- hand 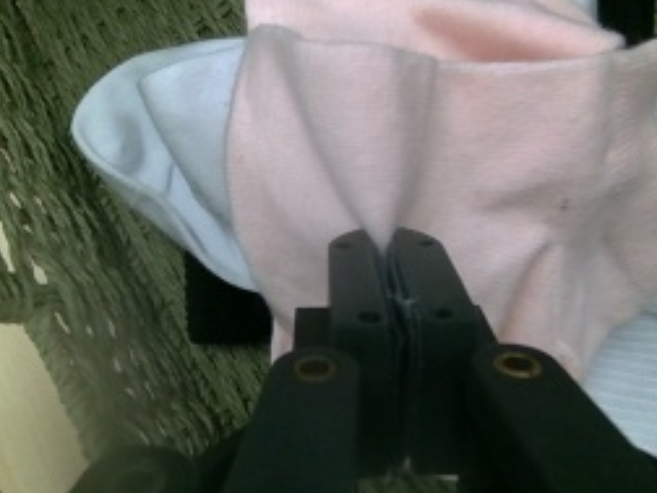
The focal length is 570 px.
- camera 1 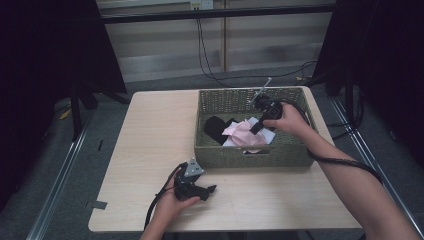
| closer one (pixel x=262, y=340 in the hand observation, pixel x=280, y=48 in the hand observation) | pixel x=280, y=48 in the hand observation |
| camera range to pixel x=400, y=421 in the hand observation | 8.4 cm |
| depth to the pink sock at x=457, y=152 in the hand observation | 11.2 cm |
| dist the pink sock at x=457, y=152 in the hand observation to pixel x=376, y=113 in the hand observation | 2.1 cm |
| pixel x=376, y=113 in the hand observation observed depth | 10.0 cm |
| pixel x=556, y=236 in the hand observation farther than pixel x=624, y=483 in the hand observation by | 6.1 cm |
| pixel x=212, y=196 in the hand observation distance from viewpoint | 16.6 cm |
